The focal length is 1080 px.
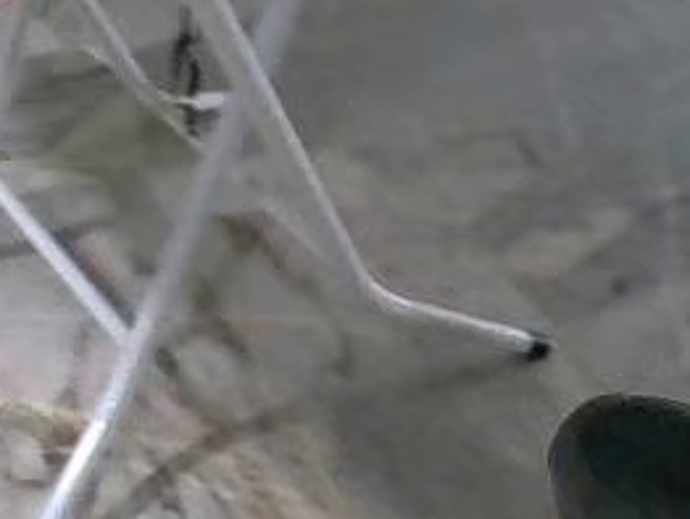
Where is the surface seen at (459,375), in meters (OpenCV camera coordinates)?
(0.111, 0.115, 1.066)

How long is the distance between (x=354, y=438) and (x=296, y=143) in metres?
0.319

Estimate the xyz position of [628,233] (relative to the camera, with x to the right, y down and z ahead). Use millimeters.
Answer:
(311, -25, 1257)

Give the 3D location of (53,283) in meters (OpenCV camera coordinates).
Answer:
(-0.307, 0.024, 1.108)

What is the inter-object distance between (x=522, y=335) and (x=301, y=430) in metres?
0.238

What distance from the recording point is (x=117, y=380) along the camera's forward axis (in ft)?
2.857

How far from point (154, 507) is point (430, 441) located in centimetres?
26.6

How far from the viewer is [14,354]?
102.5cm

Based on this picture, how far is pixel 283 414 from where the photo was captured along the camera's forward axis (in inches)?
39.72

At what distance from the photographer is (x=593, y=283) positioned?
1190 millimetres

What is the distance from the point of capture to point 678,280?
3.961 feet

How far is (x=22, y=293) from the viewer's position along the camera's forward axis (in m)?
1.090

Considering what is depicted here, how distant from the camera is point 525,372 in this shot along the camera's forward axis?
1078mm

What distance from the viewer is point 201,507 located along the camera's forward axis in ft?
3.022

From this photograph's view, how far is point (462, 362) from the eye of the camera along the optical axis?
1.082 m
